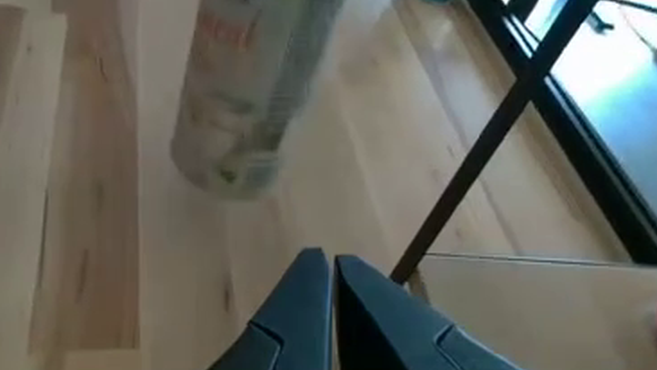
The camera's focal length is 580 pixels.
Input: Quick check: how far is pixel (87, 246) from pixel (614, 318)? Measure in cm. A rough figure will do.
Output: Roughly 25 cm.
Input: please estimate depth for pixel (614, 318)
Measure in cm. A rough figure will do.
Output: I'd estimate 29 cm.
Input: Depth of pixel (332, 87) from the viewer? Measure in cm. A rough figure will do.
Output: I'd say 41 cm.
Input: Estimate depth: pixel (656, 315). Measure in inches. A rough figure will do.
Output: It's about 12 in away.
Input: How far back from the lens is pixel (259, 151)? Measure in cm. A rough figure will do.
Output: Roughly 27 cm.
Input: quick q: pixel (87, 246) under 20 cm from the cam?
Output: No
